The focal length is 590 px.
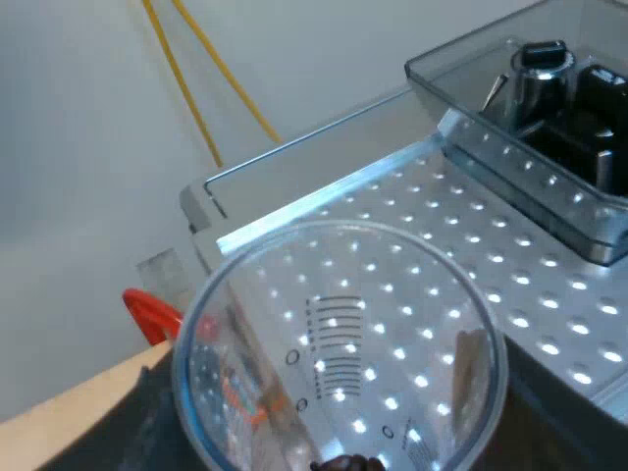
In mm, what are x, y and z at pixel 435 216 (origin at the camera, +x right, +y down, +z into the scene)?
(64, -19, 335)

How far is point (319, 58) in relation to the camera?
1144mm

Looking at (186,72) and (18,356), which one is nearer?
(186,72)

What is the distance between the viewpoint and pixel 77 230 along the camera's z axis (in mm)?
1157

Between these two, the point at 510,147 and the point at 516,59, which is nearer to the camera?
the point at 510,147

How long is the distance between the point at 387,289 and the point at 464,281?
0.066ft

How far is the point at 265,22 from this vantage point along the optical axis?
1066 millimetres

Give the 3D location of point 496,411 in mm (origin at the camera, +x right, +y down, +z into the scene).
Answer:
(28, 26, 96)

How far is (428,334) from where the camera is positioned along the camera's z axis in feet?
0.420

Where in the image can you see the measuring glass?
[340, 344]

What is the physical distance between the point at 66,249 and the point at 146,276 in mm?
521

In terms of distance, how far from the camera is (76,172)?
1.087 metres

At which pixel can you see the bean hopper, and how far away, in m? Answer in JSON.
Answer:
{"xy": [530, 108], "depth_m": 0.333}

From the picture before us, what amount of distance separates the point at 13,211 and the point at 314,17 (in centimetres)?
65.0

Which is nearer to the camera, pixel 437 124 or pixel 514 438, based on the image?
pixel 514 438

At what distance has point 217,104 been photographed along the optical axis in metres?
1.098

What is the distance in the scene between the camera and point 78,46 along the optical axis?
3.173ft

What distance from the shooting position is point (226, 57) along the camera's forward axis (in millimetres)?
1066

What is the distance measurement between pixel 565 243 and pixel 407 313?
0.202 meters
